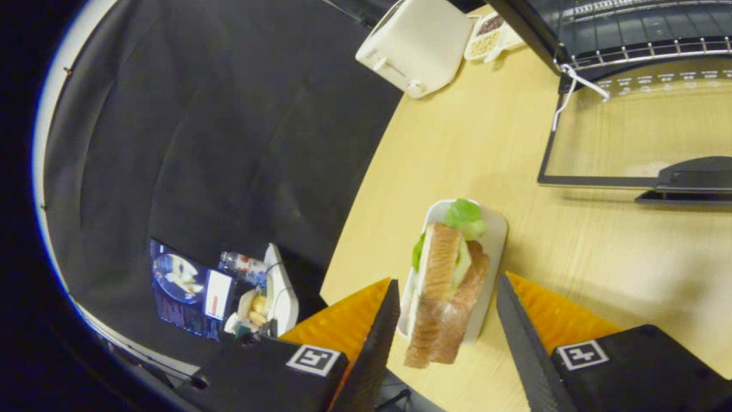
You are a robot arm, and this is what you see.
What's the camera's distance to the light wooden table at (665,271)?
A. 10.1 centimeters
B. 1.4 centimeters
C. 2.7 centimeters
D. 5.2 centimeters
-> A. 10.1 centimeters
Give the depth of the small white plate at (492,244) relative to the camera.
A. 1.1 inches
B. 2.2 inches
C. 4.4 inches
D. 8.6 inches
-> D. 8.6 inches
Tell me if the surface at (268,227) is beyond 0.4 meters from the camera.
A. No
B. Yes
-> B. Yes
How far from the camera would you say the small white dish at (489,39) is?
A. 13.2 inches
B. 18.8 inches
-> A. 13.2 inches
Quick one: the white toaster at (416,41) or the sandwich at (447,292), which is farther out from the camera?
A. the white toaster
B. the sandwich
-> A. the white toaster
